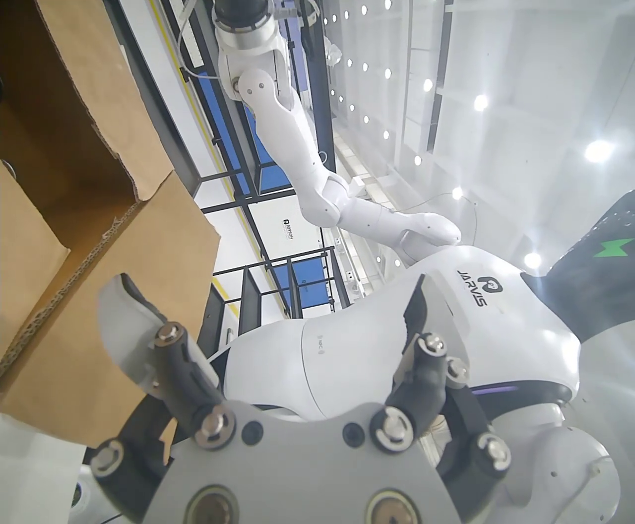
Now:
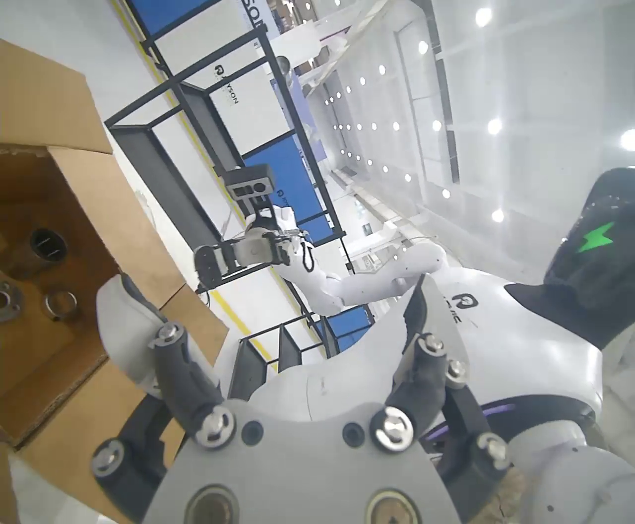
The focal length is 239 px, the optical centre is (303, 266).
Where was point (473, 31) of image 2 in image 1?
out of view
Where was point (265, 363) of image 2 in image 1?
[223, 302]
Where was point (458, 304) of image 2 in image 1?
[484, 287]
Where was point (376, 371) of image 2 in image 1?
[381, 338]
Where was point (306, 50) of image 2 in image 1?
out of view
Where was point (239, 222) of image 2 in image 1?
[202, 146]
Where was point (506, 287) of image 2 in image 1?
[521, 275]
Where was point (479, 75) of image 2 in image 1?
[482, 43]
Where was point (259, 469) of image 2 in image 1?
on the gripper
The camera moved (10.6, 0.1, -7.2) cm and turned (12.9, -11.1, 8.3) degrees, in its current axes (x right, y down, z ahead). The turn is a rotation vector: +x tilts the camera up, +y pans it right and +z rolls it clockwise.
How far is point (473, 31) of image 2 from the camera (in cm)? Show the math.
Match in image 1: out of view, so can't triangulate
Depth ≈ 317.8 cm
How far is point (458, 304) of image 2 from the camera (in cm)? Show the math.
Match in image 1: (484, 287)
Lens distortion: small
Corrected for the turn = (484, 287) rotated by (-12.9, 11.1, -8.3) degrees = (586, 316)
Disparity in x = 586 − 458 = 128 px
Pixels from centre = 586 − 303 = 283 px
Depth = (focal length × move right − pixels from centre × move ahead) / disparity = (239 × 10.6 − 283 × (-7.2)) / 128 = (2533.4 − (-2037.6)) / 128 = 4571 / 128 = 35.7 cm
